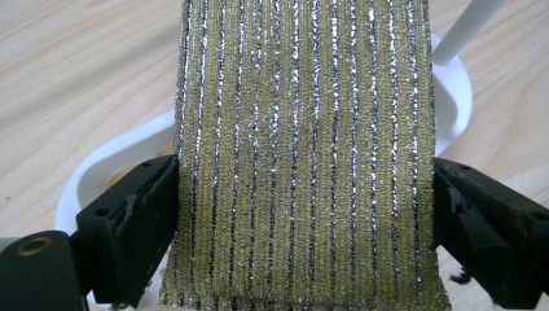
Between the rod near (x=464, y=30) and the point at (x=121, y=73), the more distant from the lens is the point at (x=121, y=73).
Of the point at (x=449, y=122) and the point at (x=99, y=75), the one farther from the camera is the point at (x=99, y=75).
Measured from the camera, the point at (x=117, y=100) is 14.1cm away.
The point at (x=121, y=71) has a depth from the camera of 14.5cm.
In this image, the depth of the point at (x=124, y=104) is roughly 14.1cm.
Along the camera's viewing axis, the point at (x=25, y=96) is 14.5cm out.
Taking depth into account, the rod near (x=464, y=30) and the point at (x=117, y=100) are 15.0cm apart.
